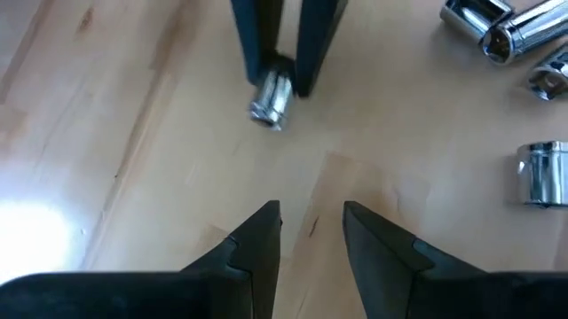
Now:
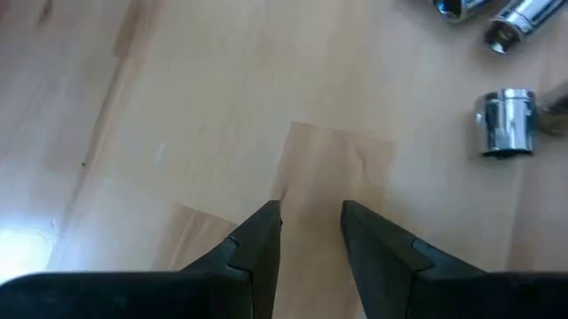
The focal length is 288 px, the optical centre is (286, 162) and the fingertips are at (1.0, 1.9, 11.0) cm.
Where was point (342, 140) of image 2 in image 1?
[377, 174]
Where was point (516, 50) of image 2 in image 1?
[563, 98]
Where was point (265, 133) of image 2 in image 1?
[300, 160]
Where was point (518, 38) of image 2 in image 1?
[565, 86]
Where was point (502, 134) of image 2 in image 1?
[546, 186]
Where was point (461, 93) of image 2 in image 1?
[502, 139]
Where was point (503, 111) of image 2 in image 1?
[549, 164]
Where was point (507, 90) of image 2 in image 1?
[554, 143]
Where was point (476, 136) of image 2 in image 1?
[517, 184]
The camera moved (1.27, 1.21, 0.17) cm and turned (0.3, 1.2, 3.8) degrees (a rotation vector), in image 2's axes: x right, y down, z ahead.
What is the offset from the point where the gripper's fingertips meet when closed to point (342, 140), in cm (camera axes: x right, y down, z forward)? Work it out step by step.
Same point in image 1: (377, 174)
Lens distortion: small
Corrected for the turn = (377, 174) rotated by (-0.3, -1.2, -3.8) degrees = (371, 170)
Parallax in y = 170 - 140 = 30 px
Pixels from centre = 170 - 162 = 8 px
Depth = (focal length * move down - pixels from centre * move ahead) / parallax = (288 * 1.21 - 8 * 0.17) / 30 = (348.48 - 1.36) / 30 = 347.12 / 30 = 11.6 cm
Right of the camera = (x - centre x) * depth / focal length = (342 - 286) * 11.6 / 288 = 2.3 cm
Down from the camera = (y - centre y) * depth / focal length = (140 - 162) * 11.6 / 288 = -0.9 cm
Offset = (right, down, depth) - fingertips = (2.3, -0.9, 11.6) - (1.0, 1.9, 11.0) = (1.3, -2.8, 0.6) cm
Between the fingers? no
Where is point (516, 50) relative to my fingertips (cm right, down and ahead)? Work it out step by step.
Same point in image 1: (563, 98)
Lens distortion: small
Corrected for the turn = (563, 98) rotated by (-0.3, -1.2, -3.8) degrees = (547, 83)
Parallax in y = 83 - 50 = 33 px
Pixels from centre = 83 - 162 = -79 px
Depth = (focal length * move down - pixels from centre * move ahead) / parallax = (288 * 1.21 - (-79) * 0.17) / 33 = (348.48 - (-13.43)) / 33 = 361.91 / 33 = 11.0 cm
Right of the camera = (x - centre x) * depth / focal length = (516 - 286) * 11.0 / 288 = 8.8 cm
Down from the camera = (y - centre y) * depth / focal length = (50 - 162) * 11.0 / 288 = -4.3 cm
Offset = (right, down, depth) - fingertips = (8.8, -4.3, 11.0) - (1.0, 1.9, 11.0) = (7.8, -6.2, 0.0) cm
Between the fingers? no
